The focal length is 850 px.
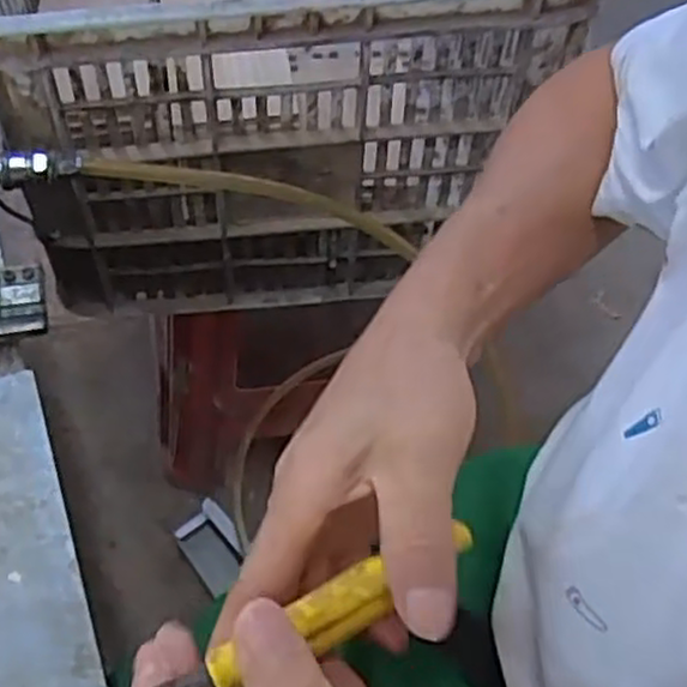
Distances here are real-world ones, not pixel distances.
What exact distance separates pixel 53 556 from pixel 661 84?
345mm

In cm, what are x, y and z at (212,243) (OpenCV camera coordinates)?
(-10.4, -7.9, 65.7)

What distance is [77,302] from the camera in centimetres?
71.0

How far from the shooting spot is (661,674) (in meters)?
0.294

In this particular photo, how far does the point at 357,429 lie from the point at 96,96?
34.2 centimetres

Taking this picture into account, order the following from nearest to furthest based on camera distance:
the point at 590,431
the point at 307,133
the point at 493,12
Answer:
the point at 590,431 < the point at 493,12 < the point at 307,133

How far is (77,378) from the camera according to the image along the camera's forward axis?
1174 mm

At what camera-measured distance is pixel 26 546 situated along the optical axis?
41.1cm

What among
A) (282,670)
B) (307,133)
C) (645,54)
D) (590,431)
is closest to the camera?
(282,670)

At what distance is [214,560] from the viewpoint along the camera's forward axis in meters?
1.077

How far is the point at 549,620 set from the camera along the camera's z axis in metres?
0.322

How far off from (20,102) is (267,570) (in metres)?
0.374

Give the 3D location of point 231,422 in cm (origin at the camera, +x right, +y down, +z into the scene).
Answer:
(-13.7, 9.1, 102.9)

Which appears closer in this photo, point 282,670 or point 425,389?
point 282,670

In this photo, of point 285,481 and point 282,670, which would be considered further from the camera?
point 285,481

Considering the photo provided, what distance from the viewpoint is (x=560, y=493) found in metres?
0.326

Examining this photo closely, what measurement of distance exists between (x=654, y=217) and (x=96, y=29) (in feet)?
1.059

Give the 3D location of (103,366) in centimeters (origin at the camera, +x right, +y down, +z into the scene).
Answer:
(-34.4, 3.1, 119.3)

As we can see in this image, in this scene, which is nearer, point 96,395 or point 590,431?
point 590,431

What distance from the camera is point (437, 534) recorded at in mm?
280

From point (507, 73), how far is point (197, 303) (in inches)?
12.56

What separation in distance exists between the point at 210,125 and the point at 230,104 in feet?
0.066

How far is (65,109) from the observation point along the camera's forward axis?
52.9cm
